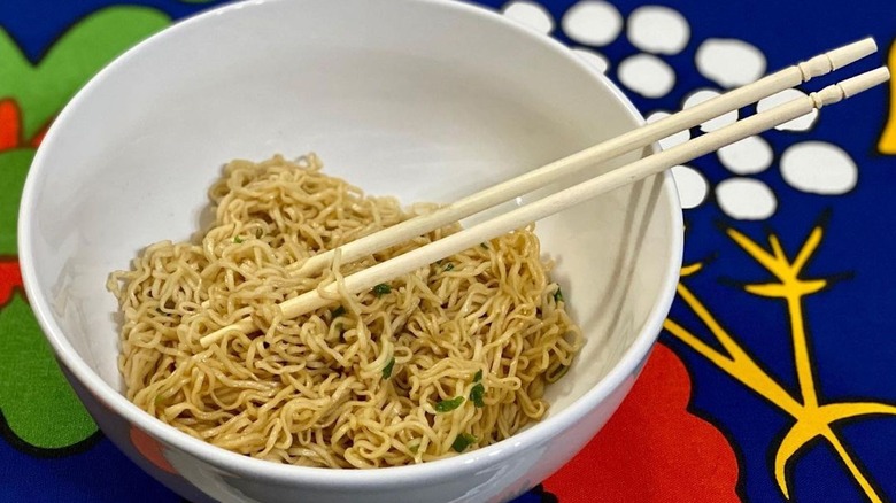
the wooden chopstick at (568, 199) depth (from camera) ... 14.4 inches
